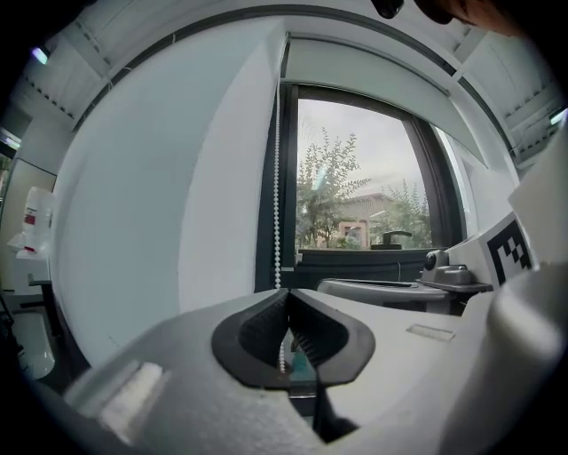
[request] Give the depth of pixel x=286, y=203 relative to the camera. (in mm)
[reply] 346 mm
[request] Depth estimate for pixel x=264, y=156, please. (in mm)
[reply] 320 mm
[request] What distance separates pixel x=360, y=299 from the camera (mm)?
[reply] 82 mm
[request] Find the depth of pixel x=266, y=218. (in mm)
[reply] 301 mm
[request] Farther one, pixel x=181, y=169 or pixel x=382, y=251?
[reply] Pixel x=382, y=251
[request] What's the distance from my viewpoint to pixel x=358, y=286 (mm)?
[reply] 88 mm
